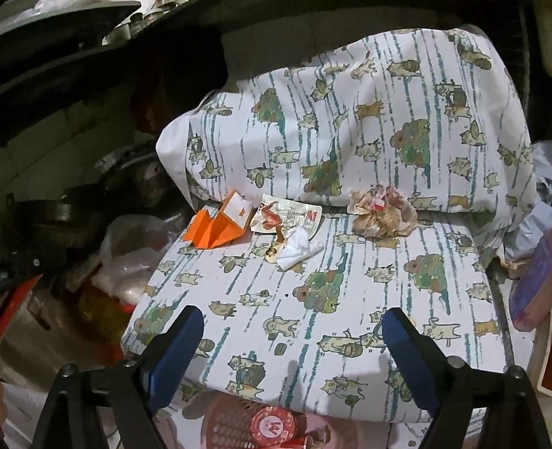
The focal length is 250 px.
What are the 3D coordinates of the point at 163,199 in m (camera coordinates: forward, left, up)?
(0.583, 0.285, 0.065)

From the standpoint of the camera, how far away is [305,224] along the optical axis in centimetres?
43.9

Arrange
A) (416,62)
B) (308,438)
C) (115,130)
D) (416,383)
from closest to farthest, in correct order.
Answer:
(416,383)
(416,62)
(308,438)
(115,130)

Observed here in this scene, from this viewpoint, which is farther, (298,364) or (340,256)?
(340,256)

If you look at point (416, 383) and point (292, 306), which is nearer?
point (416, 383)

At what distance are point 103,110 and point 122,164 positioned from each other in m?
0.51

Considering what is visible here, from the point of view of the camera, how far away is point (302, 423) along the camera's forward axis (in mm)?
356

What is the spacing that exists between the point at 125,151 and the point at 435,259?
0.67 meters

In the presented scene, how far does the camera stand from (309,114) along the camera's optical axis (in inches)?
16.57

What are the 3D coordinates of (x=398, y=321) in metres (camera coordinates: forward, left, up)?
(0.092, -0.052, -0.041)

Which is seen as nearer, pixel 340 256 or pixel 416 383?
pixel 416 383

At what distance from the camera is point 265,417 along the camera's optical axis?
1.228ft

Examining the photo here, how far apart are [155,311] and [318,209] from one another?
0.33 meters

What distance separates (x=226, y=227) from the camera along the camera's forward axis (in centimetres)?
43.8

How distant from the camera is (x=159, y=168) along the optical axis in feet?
1.76

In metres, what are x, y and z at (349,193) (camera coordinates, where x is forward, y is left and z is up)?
(0.409, -0.124, 0.054)

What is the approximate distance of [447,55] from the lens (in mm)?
229

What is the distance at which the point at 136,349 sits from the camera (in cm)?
29.3

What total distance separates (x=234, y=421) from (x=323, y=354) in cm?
25.0

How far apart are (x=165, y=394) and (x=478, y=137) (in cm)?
43.2

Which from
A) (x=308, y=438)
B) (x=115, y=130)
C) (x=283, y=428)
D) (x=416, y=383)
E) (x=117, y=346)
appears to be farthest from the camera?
(x=115, y=130)

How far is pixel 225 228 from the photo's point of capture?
440 millimetres

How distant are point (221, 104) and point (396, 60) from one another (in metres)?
0.35
